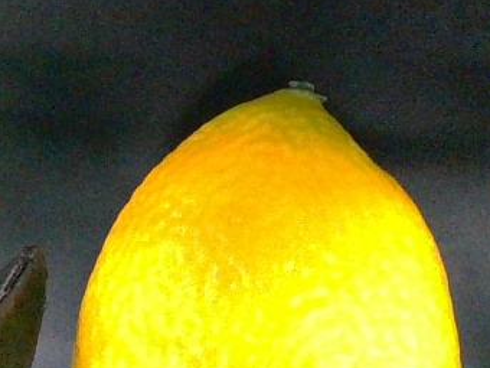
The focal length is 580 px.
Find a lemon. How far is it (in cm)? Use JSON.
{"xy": [267, 335], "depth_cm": 7.4}
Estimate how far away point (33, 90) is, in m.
0.148
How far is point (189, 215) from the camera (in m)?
0.084
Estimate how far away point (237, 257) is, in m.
0.078
